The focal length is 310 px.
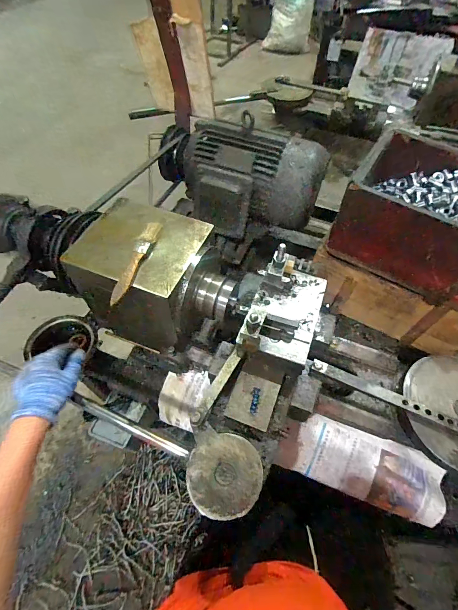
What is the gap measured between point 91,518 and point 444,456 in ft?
3.83

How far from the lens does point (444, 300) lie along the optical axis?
559 millimetres

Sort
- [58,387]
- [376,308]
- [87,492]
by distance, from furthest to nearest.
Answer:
[87,492], [376,308], [58,387]

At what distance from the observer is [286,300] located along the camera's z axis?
1.744 ft

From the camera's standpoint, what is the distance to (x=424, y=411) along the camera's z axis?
0.47 metres

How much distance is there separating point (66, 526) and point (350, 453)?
108.1 cm

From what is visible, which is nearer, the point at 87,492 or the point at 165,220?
the point at 165,220

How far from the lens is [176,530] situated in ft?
3.38

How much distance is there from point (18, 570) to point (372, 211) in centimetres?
143.7

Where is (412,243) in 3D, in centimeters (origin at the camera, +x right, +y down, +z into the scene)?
(31.6, -10.6, 52.0)

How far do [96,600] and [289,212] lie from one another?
1.30m

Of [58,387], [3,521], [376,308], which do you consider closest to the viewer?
[3,521]

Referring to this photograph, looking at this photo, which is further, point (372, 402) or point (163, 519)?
point (163, 519)

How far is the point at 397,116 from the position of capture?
1133mm

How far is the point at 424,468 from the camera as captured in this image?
532 millimetres

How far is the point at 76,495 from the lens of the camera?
3.737 ft

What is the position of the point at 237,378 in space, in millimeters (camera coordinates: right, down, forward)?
(14, 119, 494)

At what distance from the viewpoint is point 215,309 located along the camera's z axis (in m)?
0.47

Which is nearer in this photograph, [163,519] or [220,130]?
[220,130]

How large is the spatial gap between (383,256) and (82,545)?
51.18 inches

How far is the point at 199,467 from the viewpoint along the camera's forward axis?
411 mm

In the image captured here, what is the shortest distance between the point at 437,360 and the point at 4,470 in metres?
0.65

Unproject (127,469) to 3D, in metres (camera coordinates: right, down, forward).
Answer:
(-0.382, 0.626, 1.178)
